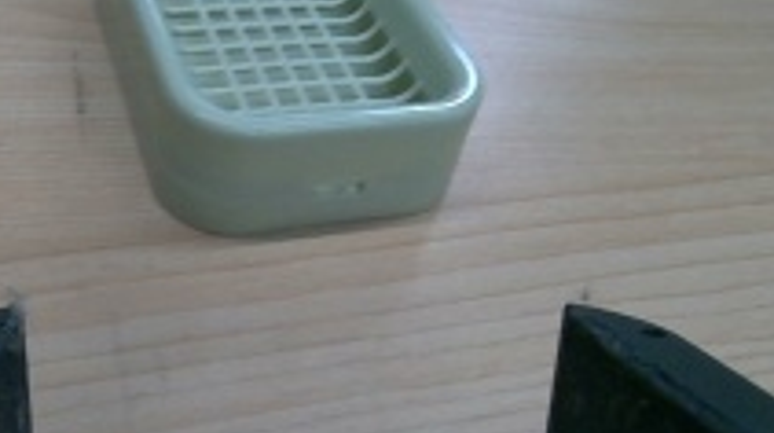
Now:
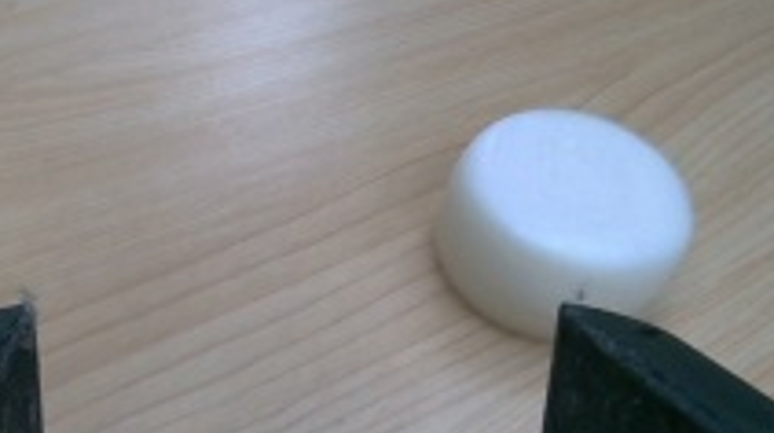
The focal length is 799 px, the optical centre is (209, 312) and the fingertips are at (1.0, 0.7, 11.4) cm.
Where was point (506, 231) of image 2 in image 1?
out of view
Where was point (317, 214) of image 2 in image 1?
out of view
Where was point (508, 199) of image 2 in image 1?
out of view
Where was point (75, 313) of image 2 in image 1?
[558, 200]
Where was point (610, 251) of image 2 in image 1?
out of view
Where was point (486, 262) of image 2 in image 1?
out of view
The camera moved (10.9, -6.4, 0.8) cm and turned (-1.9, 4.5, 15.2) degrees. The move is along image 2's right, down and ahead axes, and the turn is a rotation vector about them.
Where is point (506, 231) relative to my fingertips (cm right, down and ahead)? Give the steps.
In image 1: out of view, so can't triangulate
Depth ≈ 20.7 cm
Right of the camera = (x - centre x) · depth / focal length = (506 - 209) · 20.7 / 799 = 7.7 cm
Down from the camera = (y - centre y) · depth / focal length = (231 - 312) · 20.7 / 799 = -2.1 cm
Offset = (right, down, depth) - fingertips = (7.7, -2.1, 20.7) - (1.0, 0.7, 11.4) = (6.7, -2.8, 9.3) cm
Between the fingers? no
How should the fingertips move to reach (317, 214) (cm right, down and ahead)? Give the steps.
In image 1: out of view, so can't triangulate
Depth ≈ 25.4 cm
Right of the camera = (x - centre x) · depth / focal length = (317 - 209) · 25.4 / 799 = 3.4 cm
Down from the camera = (y - centre y) · depth / focal length = (214 - 312) · 25.4 / 799 = -3.1 cm
Offset = (right, down, depth) - fingertips = (3.4, -3.1, 25.4) - (1.0, 0.7, 11.4) = (2.4, -3.8, 14.0) cm
Between the fingers? no
